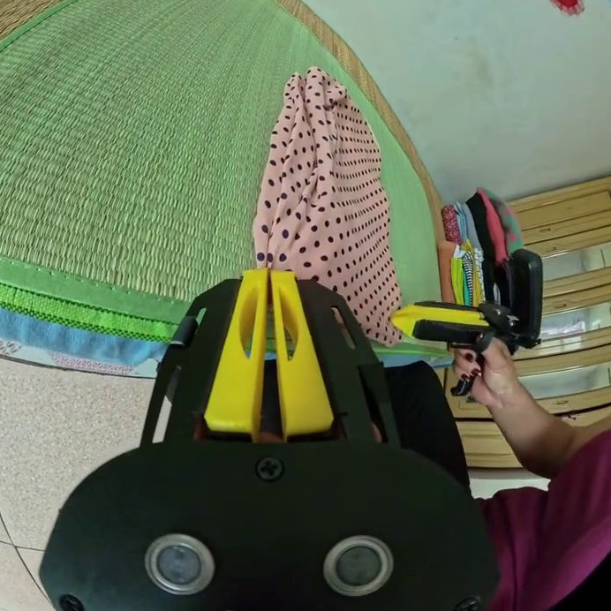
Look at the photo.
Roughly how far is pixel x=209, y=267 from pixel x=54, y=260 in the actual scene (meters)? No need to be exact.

approx. 0.10 m

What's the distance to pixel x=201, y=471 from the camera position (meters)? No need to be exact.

approx. 0.05 m

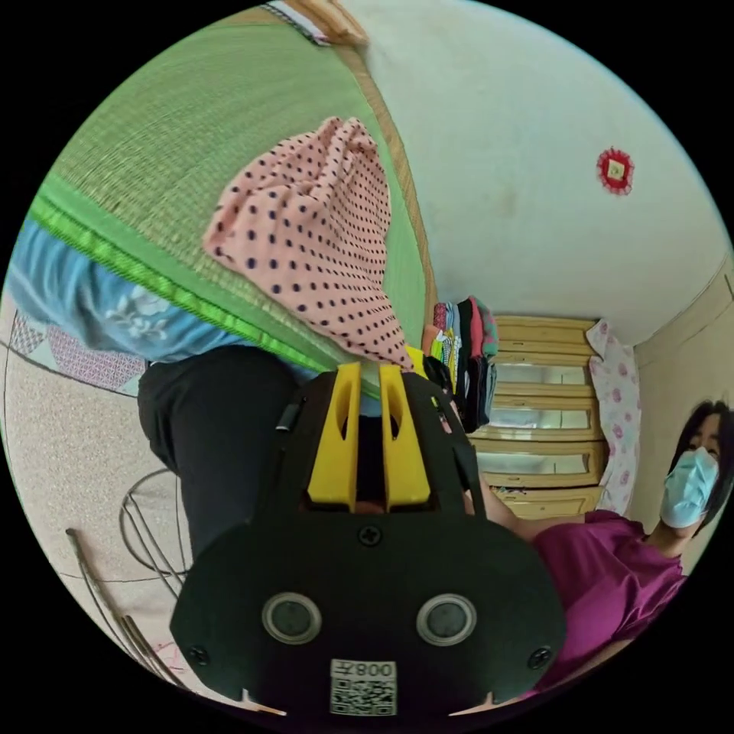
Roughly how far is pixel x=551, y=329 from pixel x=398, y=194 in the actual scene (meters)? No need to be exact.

approx. 1.85 m

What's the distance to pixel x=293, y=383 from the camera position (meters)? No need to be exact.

approx. 0.23 m

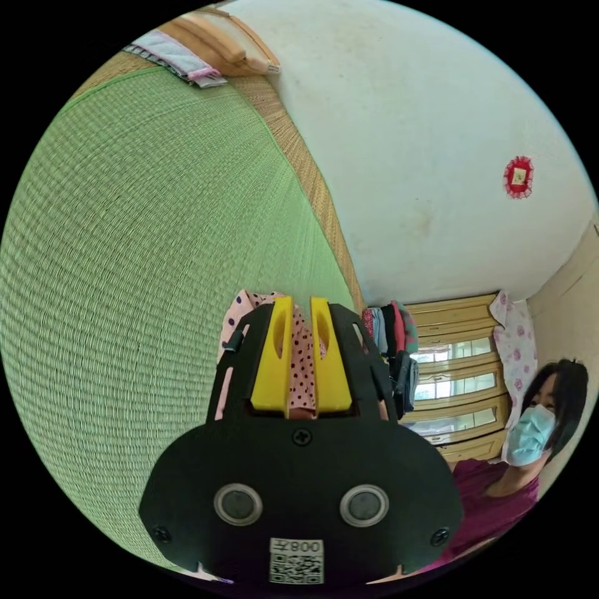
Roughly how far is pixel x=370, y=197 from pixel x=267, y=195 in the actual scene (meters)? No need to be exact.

approx. 0.64 m

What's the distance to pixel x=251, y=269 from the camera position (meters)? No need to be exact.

approx. 0.23 m

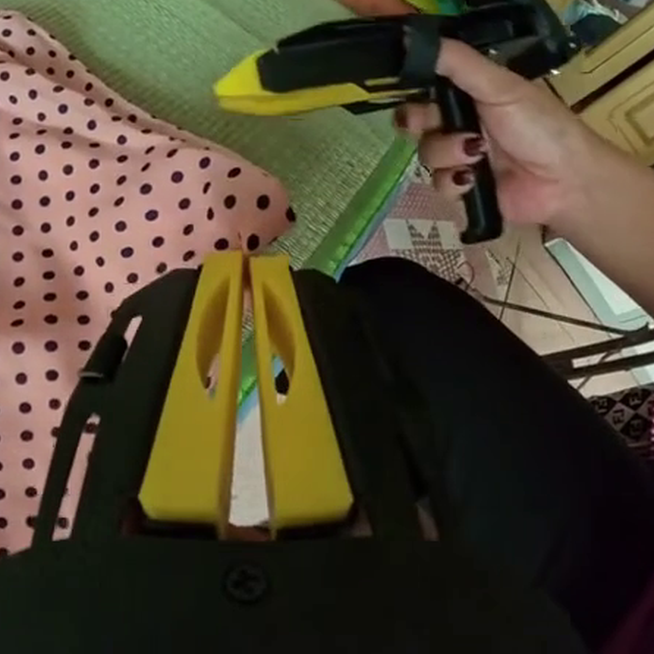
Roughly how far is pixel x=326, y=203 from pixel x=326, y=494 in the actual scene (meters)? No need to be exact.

approx. 0.36 m

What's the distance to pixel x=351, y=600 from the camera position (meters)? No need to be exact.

approx. 0.05 m

